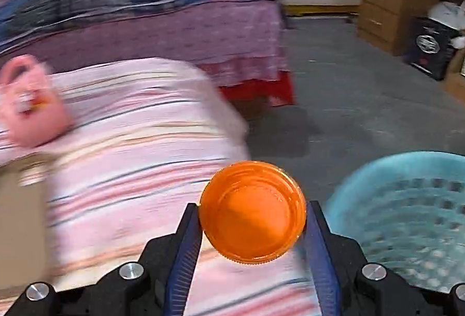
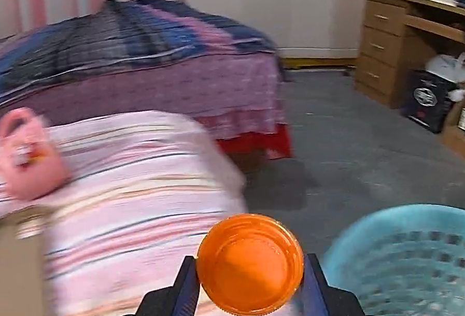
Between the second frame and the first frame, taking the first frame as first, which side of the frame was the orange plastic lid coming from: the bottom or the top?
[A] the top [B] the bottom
[A]
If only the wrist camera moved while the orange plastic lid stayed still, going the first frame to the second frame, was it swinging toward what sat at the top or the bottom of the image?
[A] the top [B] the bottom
[A]
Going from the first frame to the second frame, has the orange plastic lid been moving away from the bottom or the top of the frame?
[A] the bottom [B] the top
[B]
